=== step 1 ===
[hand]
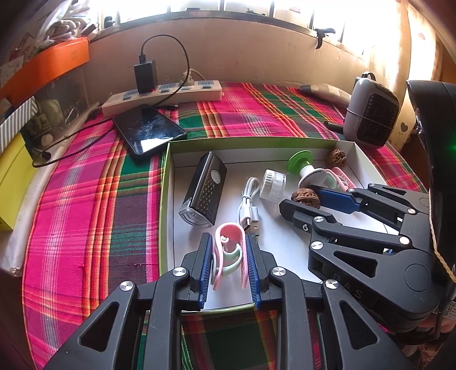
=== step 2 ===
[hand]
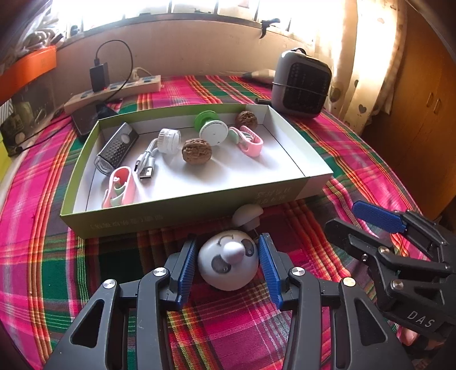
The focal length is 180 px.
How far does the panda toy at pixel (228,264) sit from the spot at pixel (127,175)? About 10.2 cm.
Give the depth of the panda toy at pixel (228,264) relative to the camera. Approximately 9.0 cm.
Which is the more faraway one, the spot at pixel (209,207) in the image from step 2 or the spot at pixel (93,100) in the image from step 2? The spot at pixel (93,100) in the image from step 2, by depth.
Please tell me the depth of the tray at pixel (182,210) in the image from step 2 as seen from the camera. Maybe 10.5 cm.
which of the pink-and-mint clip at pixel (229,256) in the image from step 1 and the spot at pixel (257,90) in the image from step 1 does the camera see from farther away The spot at pixel (257,90) in the image from step 1 sits farther back.
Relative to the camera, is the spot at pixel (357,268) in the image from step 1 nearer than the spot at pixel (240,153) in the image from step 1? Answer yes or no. yes
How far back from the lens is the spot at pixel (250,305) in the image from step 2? About 9.3 cm.
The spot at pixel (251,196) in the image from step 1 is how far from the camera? I'd estimate 16.1 cm.
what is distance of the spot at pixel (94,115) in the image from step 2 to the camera Roughly 20.8 cm from the viewpoint.
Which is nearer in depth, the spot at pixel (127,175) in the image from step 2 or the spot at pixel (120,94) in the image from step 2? The spot at pixel (127,175) in the image from step 2 sits closer.
